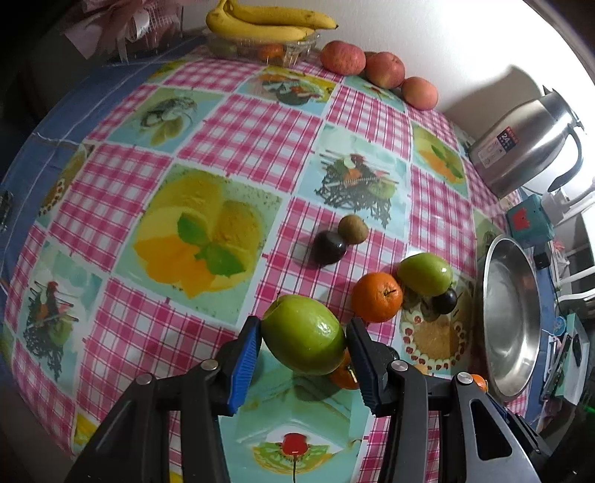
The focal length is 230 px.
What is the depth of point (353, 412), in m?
0.150
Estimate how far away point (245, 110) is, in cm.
21.5
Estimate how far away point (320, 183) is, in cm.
20.6
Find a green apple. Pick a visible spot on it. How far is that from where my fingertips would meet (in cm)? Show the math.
Where the fingertips would meet: pixel (301, 321), depth ≈ 13.1 cm
Green apple: pixel (303, 336), depth ≈ 9.9 cm
Ahead = object depth − fingertip depth = 9.9 − 13.1 = -3.2 cm
Right of the fingertips ≈ 0.1 cm
Down from the fingertips ≈ -0.1 cm
Straight-line distance = √(ahead² + right² + down²) = √((-3.2)² + 0.1² + (-0.1)²) = 3.2 cm
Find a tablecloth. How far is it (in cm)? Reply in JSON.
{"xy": [231, 123], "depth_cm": 20.5}
